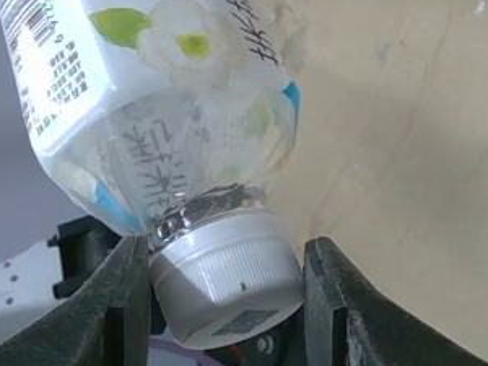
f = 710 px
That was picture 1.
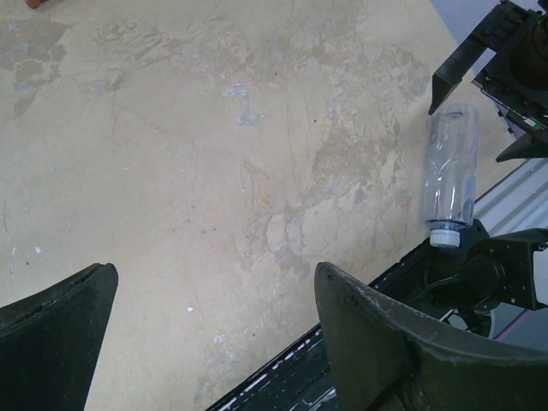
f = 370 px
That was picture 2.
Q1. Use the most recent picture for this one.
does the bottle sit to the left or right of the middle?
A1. Right

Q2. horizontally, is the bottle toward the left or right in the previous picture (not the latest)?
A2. Left

